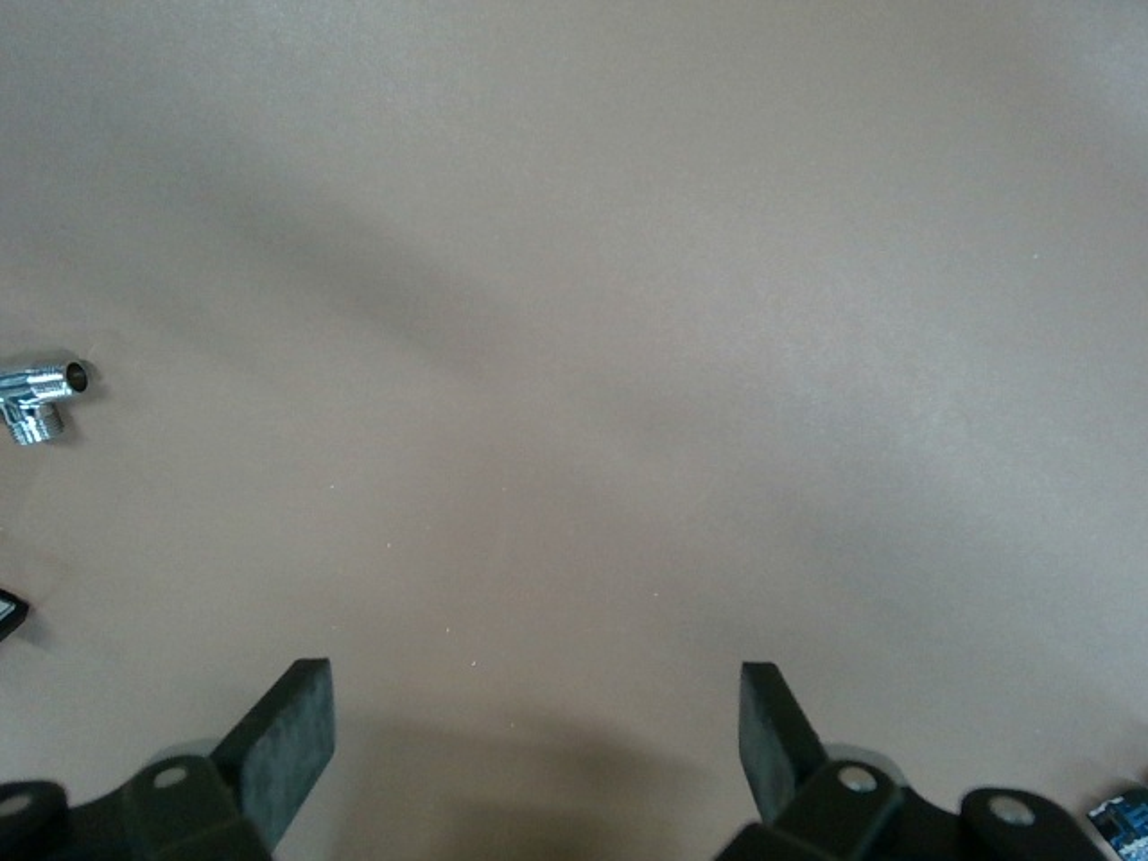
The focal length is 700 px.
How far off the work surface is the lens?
It's 33.4 centimetres up.
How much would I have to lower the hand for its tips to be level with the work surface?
I'd estimate 19.7 centimetres.
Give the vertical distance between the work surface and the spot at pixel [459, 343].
It's 0.0 centimetres up.
